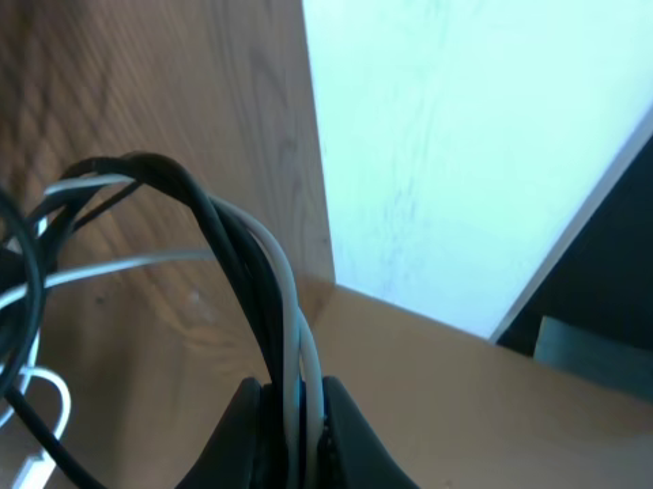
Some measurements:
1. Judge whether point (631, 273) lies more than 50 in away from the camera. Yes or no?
No.
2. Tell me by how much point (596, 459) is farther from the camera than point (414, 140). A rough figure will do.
9 in.
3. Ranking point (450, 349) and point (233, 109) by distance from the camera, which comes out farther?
Point (450, 349).
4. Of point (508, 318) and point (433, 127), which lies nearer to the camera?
Point (433, 127).
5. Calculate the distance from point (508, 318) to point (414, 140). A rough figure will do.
18 in.
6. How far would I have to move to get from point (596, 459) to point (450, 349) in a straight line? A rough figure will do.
12 in.
